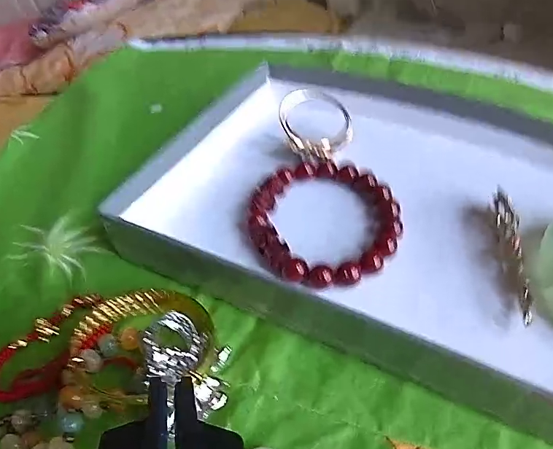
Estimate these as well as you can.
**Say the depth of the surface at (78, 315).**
Approximately 19.1 cm.

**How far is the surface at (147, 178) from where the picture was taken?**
Approximately 22.3 cm.

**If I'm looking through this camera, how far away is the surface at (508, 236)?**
Approximately 18.9 cm.

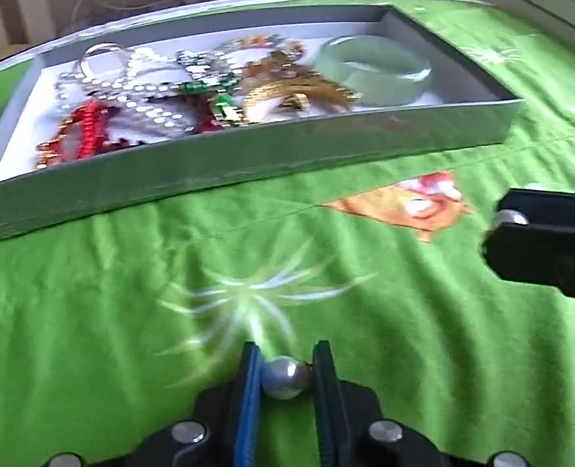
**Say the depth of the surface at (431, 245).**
Approximately 16.3 cm.

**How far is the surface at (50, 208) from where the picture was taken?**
Approximately 15.8 cm.

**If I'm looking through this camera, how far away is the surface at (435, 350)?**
Approximately 13.1 cm.

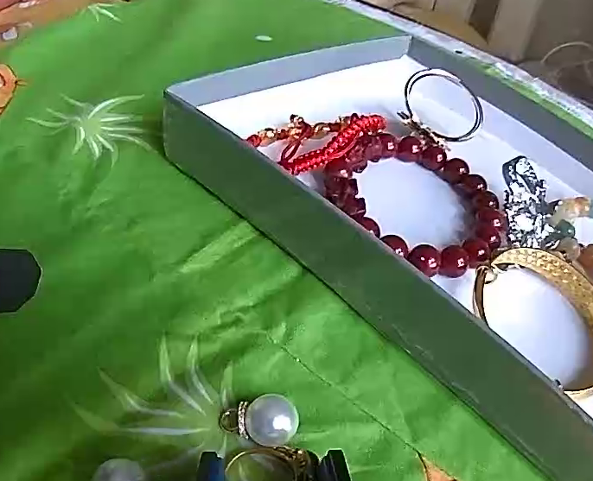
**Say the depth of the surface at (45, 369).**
Approximately 13.6 cm.

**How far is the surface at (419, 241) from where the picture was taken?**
Approximately 19.7 cm.

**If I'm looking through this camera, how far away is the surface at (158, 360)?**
Approximately 14.4 cm.

